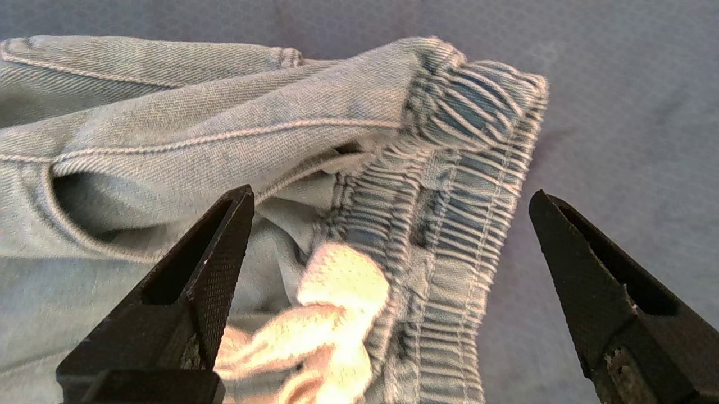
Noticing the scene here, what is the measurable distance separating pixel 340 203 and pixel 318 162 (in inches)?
1.13

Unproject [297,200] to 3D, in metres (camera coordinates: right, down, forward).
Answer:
(-0.034, -0.002, 0.193)

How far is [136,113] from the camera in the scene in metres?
0.15

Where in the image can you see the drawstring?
(336,314)

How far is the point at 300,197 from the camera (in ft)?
0.63

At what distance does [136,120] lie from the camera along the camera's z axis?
5.91 inches

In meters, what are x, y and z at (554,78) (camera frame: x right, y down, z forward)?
(0.119, -0.078, 0.224)

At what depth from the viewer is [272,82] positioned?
171mm

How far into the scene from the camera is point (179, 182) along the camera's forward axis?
144 millimetres

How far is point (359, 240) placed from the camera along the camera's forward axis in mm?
184

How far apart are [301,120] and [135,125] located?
2.73 inches

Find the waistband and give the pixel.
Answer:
[460,185]

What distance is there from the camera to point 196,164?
0.15 m

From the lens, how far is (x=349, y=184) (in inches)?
7.43

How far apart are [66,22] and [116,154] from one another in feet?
0.45
